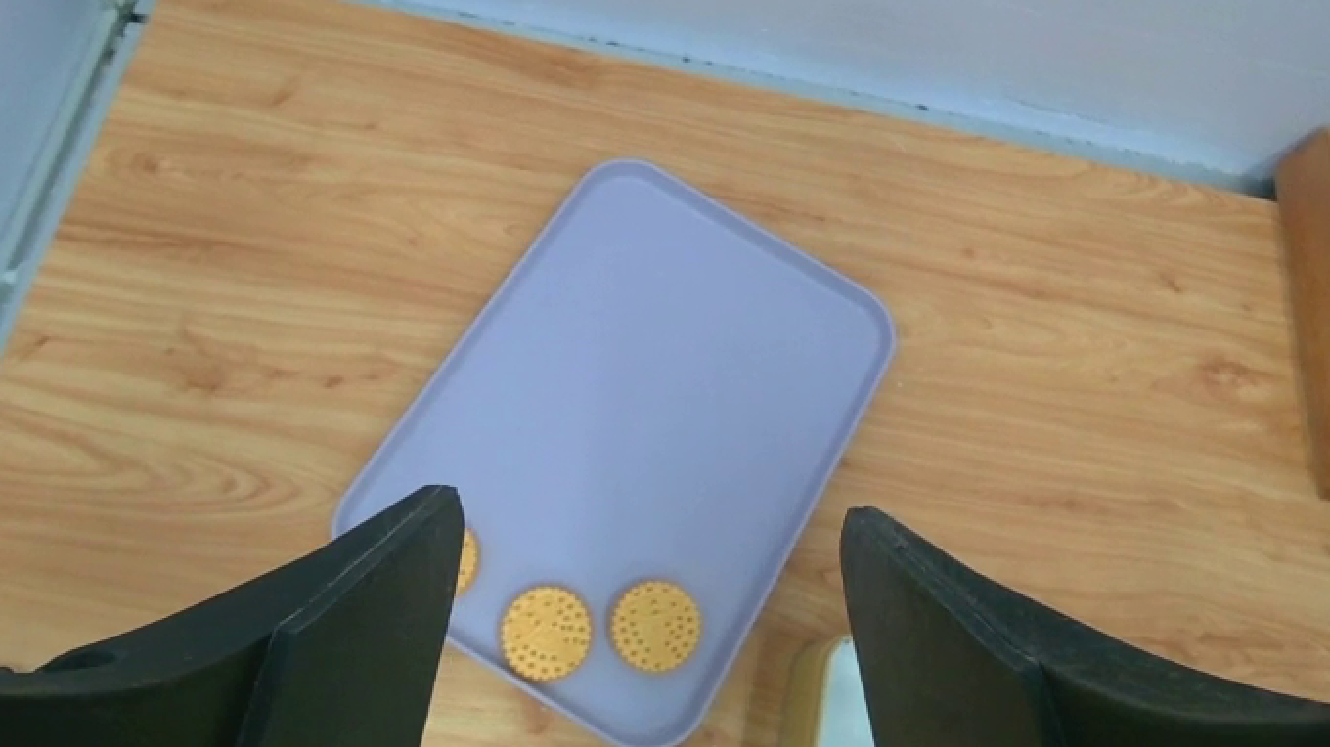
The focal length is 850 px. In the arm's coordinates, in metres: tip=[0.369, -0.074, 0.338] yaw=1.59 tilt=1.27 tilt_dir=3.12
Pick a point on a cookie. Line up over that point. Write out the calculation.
Cookie: at (548, 618)
Spot straight below the gripper: (569, 676)
Error right in the picture ≈ -0.012 m
Error up in the picture ≈ 0.028 m
Picture right, in the arm's axes = (cos(yaw), sin(yaw)) = (cos(1.59), sin(1.59)) = (-0.019, 1.000)
Picture up, in the arm's axes = (-sin(yaw), cos(yaw)) = (-1.000, -0.019)
Move = error right · picture right + error up · picture up = -0.012 · (-0.019, 1.000) + 0.028 · (-1.000, -0.019) = (-0.028, -0.013) m
Target = tip + move = (0.369, -0.074) + (-0.028, -0.013) = (0.341, -0.087) m
Distance to move = √((-0.028)² + (-0.013)²) = 0.031 m
Lined up to begin with (within 0.02 m)? 0.031 ≥ 0.02, so no
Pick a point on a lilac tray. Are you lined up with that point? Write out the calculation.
Lilac tray: at (634, 413)
Spot straight below the gripper: (569, 676)
Error right in the picture ≈ 0.029 m
Error up in the picture ≈ 0.147 m
Picture right, in the arm's axes = (cos(yaw), sin(yaw)) = (cos(1.59), sin(1.59)) = (-0.019, 1.000)
Picture up, in the arm's axes = (-sin(yaw), cos(yaw)) = (-1.000, -0.019)
Move = error right · picture right + error up · picture up = 0.029 · (-0.019, 1.000) + 0.147 · (-1.000, -0.019) = (-0.148, 0.026) m
Target = tip + move = (0.369, -0.074) + (-0.148, 0.026) = (0.221, -0.048) m
Distance to move = √((-0.148)² + 0.026²) = 0.150 m
Lined up (within 0.02 m)? 0.150 ≥ 0.02, so no
